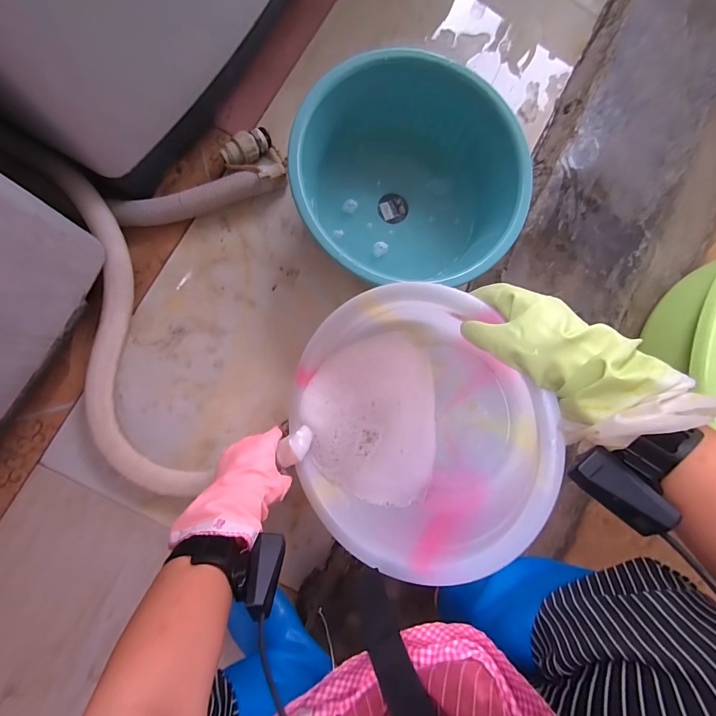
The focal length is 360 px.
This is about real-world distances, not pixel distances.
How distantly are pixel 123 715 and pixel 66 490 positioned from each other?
0.43m

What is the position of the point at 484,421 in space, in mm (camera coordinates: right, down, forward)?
(174, 88, 491)

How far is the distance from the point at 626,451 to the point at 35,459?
74.2 cm

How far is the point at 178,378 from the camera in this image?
0.56 meters

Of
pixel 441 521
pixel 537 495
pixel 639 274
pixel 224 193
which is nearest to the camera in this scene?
pixel 537 495

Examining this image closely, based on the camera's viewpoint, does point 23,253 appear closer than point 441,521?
Yes

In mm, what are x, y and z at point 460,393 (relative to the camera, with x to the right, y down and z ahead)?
(147, 51, 509)

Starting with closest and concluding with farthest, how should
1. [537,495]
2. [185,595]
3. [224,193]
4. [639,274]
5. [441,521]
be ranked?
[185,595]
[537,495]
[441,521]
[224,193]
[639,274]

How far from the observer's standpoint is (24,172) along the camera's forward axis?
1.746ft

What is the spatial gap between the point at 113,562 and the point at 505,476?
59.1 cm

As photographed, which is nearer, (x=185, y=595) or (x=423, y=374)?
(x=185, y=595)

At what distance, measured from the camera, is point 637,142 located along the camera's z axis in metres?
0.66

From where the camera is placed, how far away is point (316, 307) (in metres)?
0.59

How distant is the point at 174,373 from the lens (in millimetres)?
560

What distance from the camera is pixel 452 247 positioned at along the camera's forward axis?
60.9 centimetres

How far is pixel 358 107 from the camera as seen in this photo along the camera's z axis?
0.53 metres

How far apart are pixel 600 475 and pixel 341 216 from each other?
0.50 m

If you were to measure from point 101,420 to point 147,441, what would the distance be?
69 millimetres

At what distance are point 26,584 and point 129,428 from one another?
25.4cm

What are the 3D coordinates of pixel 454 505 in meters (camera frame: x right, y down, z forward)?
(0.137, 0.209, 0.507)

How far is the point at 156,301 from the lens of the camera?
0.56m

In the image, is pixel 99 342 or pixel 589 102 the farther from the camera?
pixel 589 102

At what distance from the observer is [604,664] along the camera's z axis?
0.802 ft
